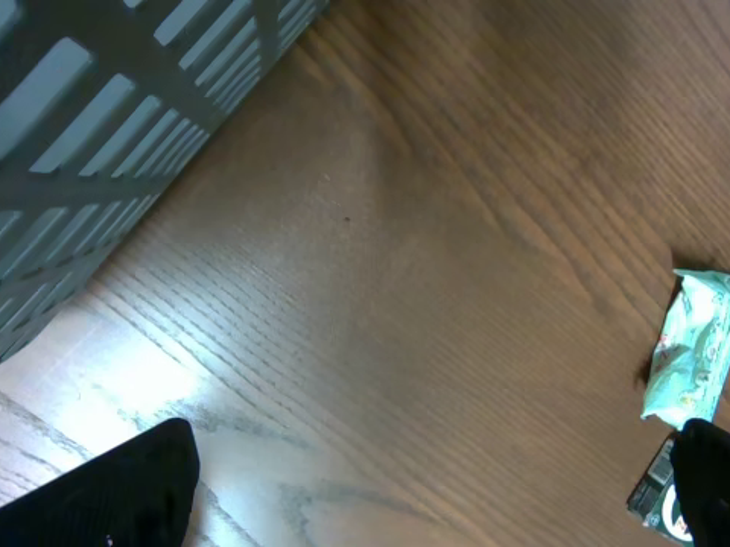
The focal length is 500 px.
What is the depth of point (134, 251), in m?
0.270
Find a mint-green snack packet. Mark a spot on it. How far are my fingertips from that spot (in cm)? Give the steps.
Where the fingertips would meet: pixel (426, 449), depth ≈ 9.5 cm
Mint-green snack packet: pixel (709, 310), depth ≈ 33.3 cm
Forward = object depth - fingertip depth = 33.3 - 9.5 = 23.8 cm
Right of the fingertips ≈ 19.0 cm
Down from the fingertips ≈ -0.9 cm
Total distance = √(forward² + right² + down²) = √(23.8² + 19.0² + (-0.9)²) = 30.5 cm
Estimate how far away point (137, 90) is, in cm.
13.4
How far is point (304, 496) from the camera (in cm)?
31.1
